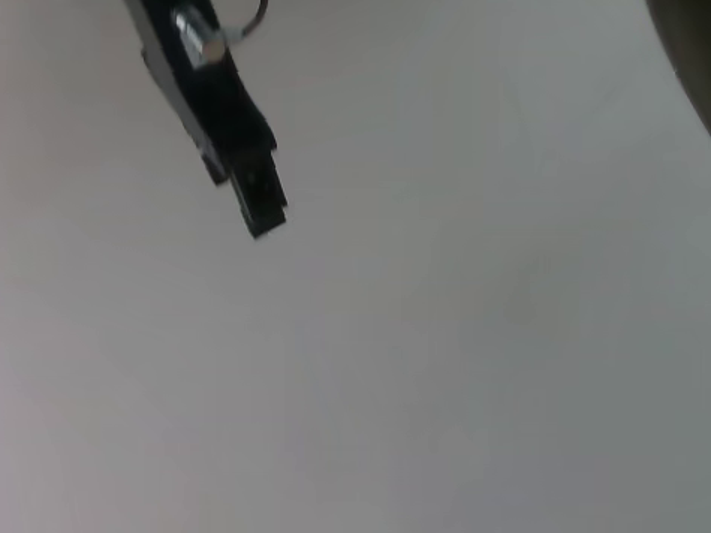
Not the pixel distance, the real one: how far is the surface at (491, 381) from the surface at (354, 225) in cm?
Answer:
The estimated distance from the surface at (354, 225) to the surface at (491, 381) is 11.9 centimeters.
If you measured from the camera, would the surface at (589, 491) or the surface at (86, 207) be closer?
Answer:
Of the surface at (86, 207) and the surface at (589, 491), the one nearer the lens is the surface at (589, 491).
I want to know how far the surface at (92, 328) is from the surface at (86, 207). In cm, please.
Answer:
The surface at (86, 207) lies at a distance from the surface at (92, 328) of about 7.8 centimeters.
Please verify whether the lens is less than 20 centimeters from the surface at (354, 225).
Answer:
Nope.
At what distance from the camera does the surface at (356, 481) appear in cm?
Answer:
Relative to the camera, the surface at (356, 481) sits at a depth of 47.2 centimeters.
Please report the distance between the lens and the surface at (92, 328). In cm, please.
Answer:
Seen from the camera, the surface at (92, 328) lies at a depth of 52.7 centimeters.
